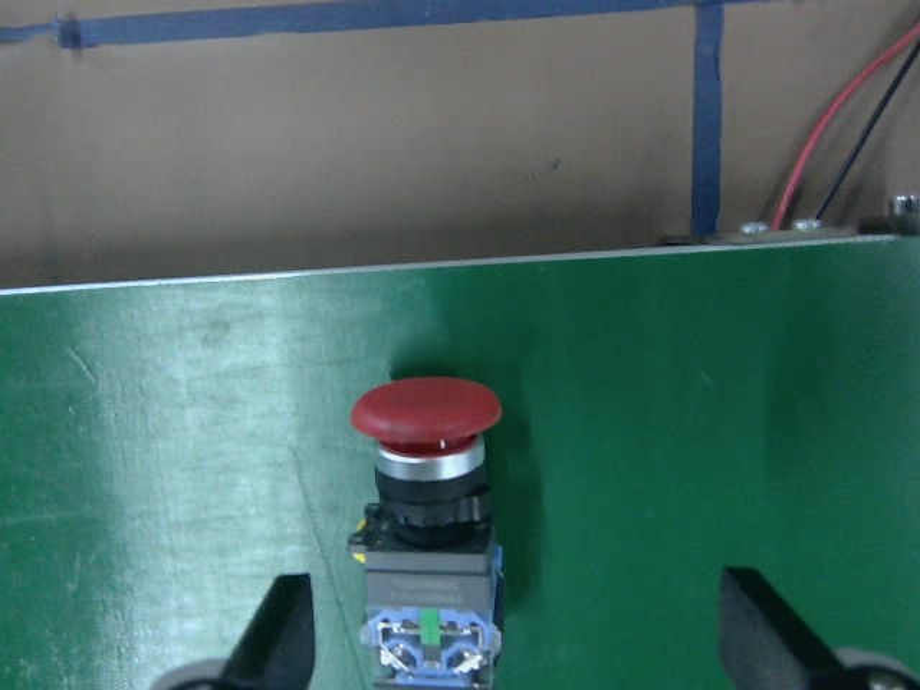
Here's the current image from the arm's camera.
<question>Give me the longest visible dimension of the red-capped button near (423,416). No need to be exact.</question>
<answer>41mm</answer>
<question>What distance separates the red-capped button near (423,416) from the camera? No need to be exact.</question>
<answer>174mm</answer>
